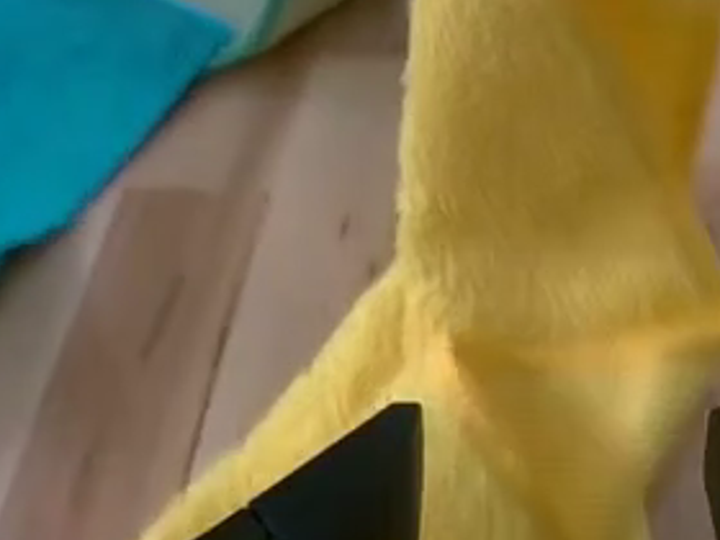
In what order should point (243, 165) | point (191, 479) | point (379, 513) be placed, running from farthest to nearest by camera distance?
1. point (243, 165)
2. point (191, 479)
3. point (379, 513)

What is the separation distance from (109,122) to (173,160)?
0.024 metres

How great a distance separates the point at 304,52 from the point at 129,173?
0.062m

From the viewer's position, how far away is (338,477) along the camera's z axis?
0.082 m

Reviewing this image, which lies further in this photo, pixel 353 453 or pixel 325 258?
pixel 325 258

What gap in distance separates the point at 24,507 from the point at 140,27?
141 mm

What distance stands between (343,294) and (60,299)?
0.077 m

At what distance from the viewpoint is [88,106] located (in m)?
0.260

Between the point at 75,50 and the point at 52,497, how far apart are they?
0.132 meters

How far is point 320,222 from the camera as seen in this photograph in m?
0.230

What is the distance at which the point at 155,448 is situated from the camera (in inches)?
8.30

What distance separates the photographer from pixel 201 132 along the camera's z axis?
0.829 feet

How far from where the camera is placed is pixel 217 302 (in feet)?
0.740

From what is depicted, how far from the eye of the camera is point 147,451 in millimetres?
211

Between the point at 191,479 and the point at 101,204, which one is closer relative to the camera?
the point at 191,479

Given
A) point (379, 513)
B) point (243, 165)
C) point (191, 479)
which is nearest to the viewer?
point (379, 513)

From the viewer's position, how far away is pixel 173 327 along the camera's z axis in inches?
8.84

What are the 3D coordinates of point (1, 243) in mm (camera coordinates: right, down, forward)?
(-92, -7, 236)

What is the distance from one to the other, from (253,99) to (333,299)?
0.072m

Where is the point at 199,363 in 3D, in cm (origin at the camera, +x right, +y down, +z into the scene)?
(-3.9, 2.4, 21.8)

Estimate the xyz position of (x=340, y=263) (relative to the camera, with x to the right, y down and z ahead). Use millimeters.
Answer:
(-4, -2, 222)

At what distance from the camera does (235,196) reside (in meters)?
0.239
